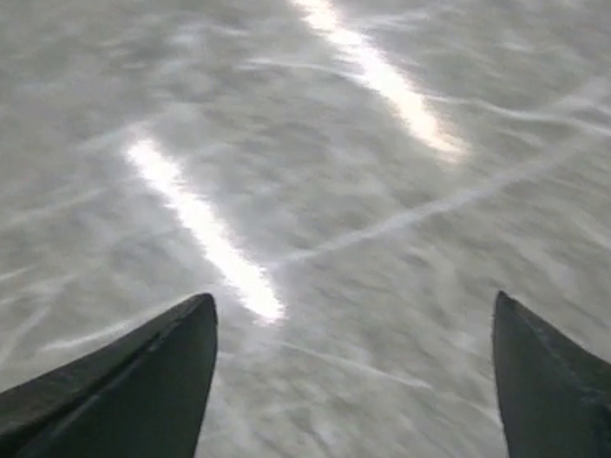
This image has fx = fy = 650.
Operator: How far away from the viewer does the spot at pixel [270, 266] sit (m)? Roughly is fine.
Robot: 0.35m
Operator: distance between the spot at pixel [284, 215] and the spot at pixel [206, 279] (m)? Roughly is fine.
Robot: 0.06m
Operator: what is distance of the spot at pixel [441, 437] to the camera
I need it in m. Roughly is fine.
Robot: 0.32m
Operator: Camera-to-spot at pixel [284, 215] range (m)? Roughly is fine.
Robot: 0.35m
Operator: What depth does the camera see the spot at pixel [334, 327] at (m)? Roughly is fine.
Robot: 0.34m
